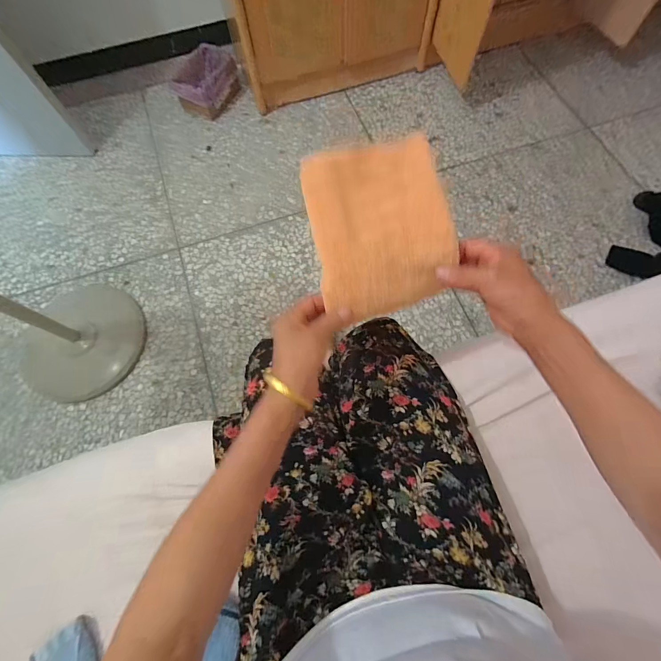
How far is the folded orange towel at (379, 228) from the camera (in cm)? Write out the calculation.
Edges: (358, 144), (391, 313)
Physical size: about 17.9 cm
Size in the image = sqrt((391 - 358)^2 + (313 - 144)^2) = 172 px
Focal length: about 340 px
Distance from the camera = focal length * physical size / size in the image = 340 * 17.9 / 172 = 35.4 cm
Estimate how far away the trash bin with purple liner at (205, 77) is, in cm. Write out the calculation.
Edges: (230, 50), (185, 109)
Physical size: about 31.6 cm
Size in the image = sqrt((230 - 185)^2 + (109 - 50)^2) = 74 px
Distance from the camera = focal length * physical size / size in the image = 340 * 31.6 / 74 = 145.2 cm
